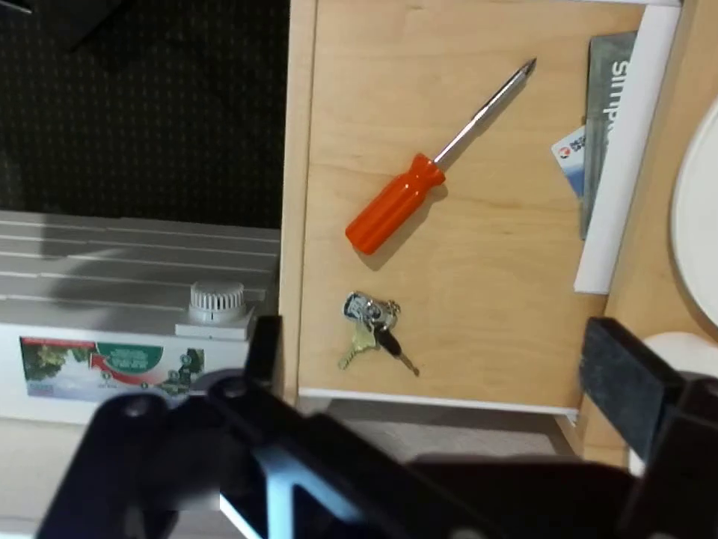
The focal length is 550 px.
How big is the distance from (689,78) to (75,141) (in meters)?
1.076

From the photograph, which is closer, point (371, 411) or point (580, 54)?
point (580, 54)

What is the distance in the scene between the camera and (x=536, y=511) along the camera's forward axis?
8.5cm

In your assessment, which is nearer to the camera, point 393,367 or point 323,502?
point 323,502

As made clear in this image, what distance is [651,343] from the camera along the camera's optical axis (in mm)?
467

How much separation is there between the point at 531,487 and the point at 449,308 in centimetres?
39.5

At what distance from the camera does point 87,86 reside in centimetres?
106.4

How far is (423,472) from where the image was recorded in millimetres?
90

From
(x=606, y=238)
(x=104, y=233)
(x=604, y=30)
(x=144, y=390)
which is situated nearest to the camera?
(x=604, y=30)

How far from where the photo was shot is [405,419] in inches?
27.71

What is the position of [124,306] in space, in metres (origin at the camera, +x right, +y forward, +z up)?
(-0.283, 0.649, -0.045)

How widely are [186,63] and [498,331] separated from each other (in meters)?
0.860

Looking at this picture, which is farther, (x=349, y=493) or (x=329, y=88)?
(x=329, y=88)

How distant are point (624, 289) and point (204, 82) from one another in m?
0.887

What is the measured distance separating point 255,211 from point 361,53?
78.3 cm

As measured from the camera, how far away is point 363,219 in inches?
16.70

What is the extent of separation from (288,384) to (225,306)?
0.147 metres

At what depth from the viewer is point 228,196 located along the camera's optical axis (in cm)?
114.8

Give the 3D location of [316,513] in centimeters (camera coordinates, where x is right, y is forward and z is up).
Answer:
(-0.8, 9.9, -4.4)

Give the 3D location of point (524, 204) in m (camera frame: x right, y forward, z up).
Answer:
(0.134, 0.453, 0.053)

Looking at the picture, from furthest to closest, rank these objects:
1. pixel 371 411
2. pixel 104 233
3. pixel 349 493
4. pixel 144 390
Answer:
pixel 104 233
pixel 371 411
pixel 144 390
pixel 349 493

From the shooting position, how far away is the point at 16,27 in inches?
40.39

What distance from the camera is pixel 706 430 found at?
97 mm
